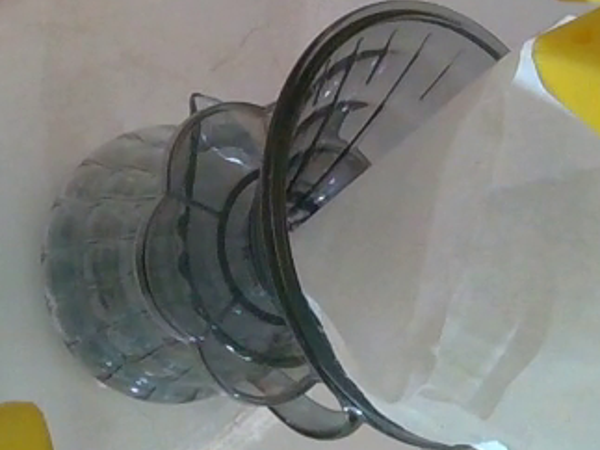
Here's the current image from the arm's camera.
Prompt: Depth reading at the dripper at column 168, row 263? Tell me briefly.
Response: About 20.8 cm from the camera.

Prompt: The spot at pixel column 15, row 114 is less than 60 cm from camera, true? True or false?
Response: true

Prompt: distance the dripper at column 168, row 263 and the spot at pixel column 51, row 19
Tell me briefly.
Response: Close to 14.5 cm.

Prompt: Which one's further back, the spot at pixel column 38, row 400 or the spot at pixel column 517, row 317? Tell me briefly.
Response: It's the spot at pixel column 38, row 400.

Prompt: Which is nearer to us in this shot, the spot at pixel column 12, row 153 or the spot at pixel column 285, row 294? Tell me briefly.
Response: It's the spot at pixel column 285, row 294.

